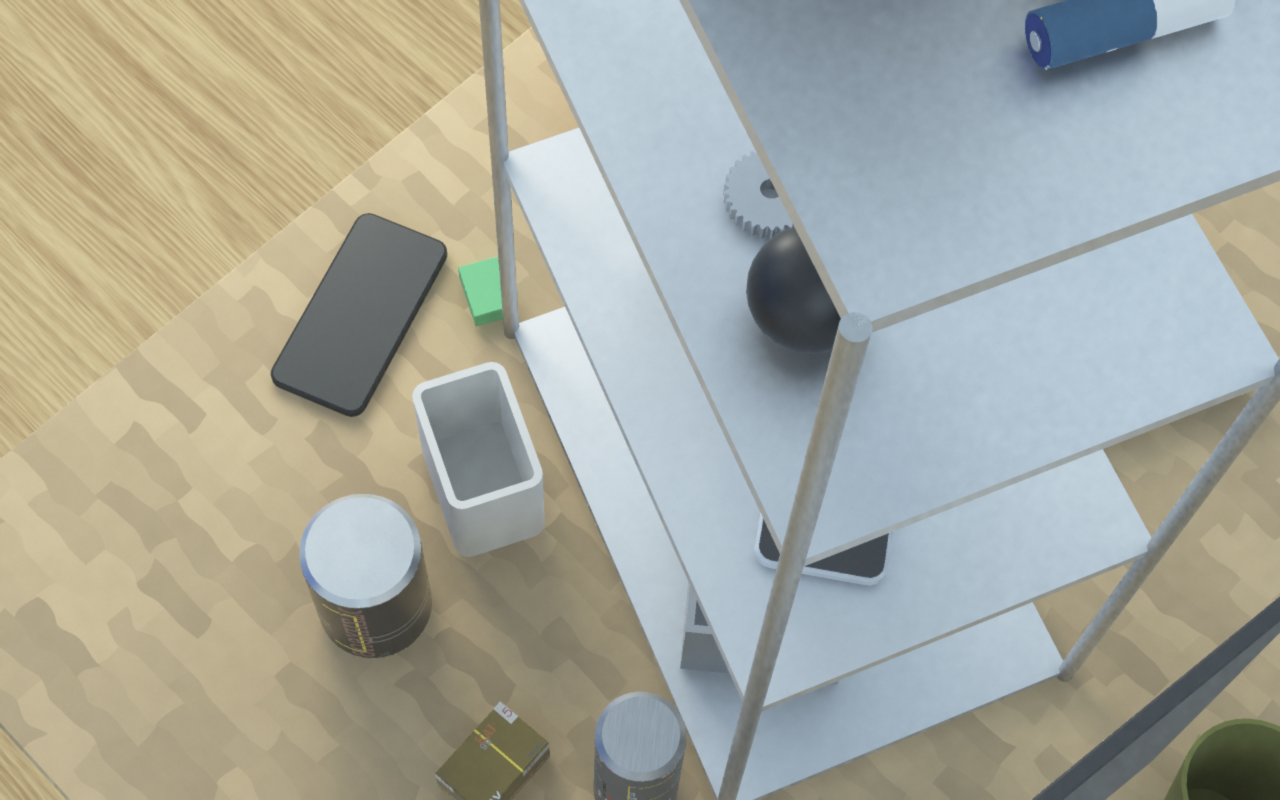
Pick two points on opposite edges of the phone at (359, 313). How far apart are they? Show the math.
Real span ≈ 7.1 cm
Edges: (316, 290), (403, 337)
Span in the image = √((403 − 316)² + (337 − 290)²) = 99 px
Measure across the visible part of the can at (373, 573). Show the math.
Real span ≈ 7.1 cm
Edges: (309, 590), (424, 561)
Span in the image = √((424 − 309)² + (590 − 561)²) = 119 px
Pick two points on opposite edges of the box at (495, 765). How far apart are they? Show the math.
Real span ≈ 4.5 cm
Edges: (466, 740), (520, 788)
Span in the image = √((520 − 466)² + (788 − 740)²) = 72 px
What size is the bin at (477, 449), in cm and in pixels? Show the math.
Real span ≈ 12.1 cm
Edges: (453, 373), (509, 544)
Span in the image = √((509 − 453)² + (544 − 373)²) = 180 px
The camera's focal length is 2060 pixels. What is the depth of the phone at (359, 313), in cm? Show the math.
Distance from the camera = focal length × real span ÷ span in the image = 2060 × 7.1 ÷ 99 = 147.7 cm
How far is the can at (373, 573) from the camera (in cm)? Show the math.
Distance from the camera = focal length × real span ÷ span in the image = 2060 × 7.1 ÷ 119 = 122.9 cm
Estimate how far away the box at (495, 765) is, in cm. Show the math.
Distance from the camera = focal length × real span ÷ span in the image = 2060 × 4.5 ÷ 72 = 128.8 cm
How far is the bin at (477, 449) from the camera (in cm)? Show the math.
Distance from the camera = focal length × real span ÷ span in the image = 2060 × 12.1 ÷ 180 = 138.5 cm
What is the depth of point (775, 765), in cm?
130.9
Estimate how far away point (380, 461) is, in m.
1.40
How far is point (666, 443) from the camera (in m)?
1.15
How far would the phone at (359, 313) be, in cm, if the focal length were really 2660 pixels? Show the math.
Distance from the camera = focal length × real span ÷ span in the image = 2660 × 7.1 ÷ 99 = 190.8 cm
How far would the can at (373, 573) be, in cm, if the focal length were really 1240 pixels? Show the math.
Distance from the camera = focal length × real span ÷ span in the image = 1240 × 7.1 ÷ 119 = 74.0 cm
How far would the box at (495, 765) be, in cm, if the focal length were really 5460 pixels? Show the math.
Distance from the camera = focal length × real span ÷ span in the image = 5460 × 4.5 ÷ 72 = 341.2 cm
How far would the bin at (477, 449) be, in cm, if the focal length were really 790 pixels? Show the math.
Distance from the camera = focal length × real span ÷ span in the image = 790 × 12.1 ÷ 180 = 53.1 cm
